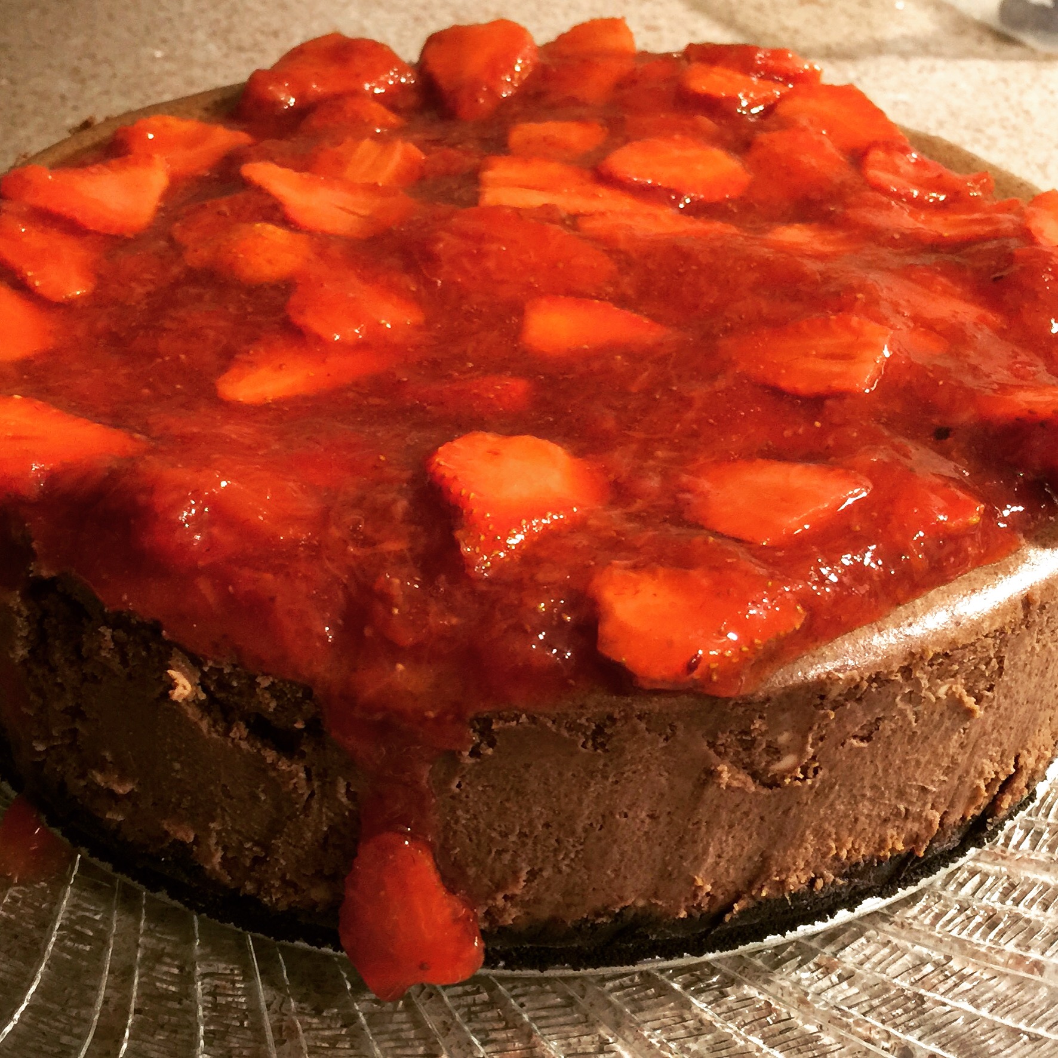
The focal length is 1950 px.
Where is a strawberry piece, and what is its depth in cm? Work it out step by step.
Position in the image: (690, 622)
Edge pixels: (599, 622), (800, 622)
Apparent size = 800 - 599 = 201 px
Physical size ≈ 3.4 cm
Distance = focal length * physical size / apparent size = 1950 * 3.4 / 201 = 33.0 cm
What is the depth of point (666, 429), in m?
0.382
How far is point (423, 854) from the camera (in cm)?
36.1
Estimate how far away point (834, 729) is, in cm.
36.2
